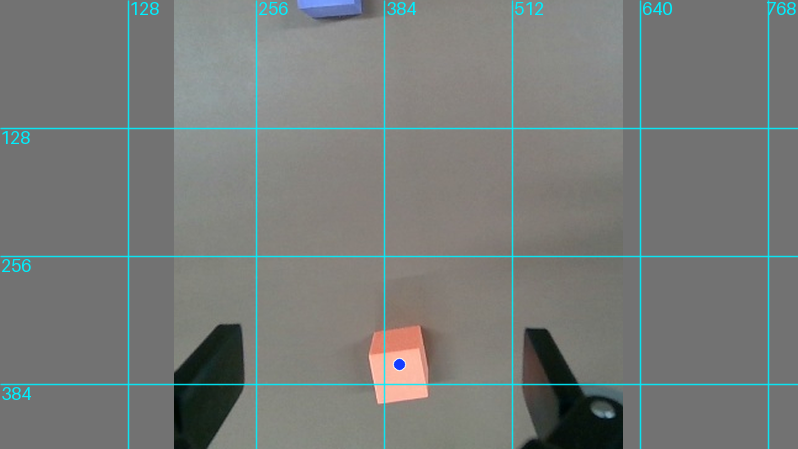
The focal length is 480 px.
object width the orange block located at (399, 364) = 6.6 cm
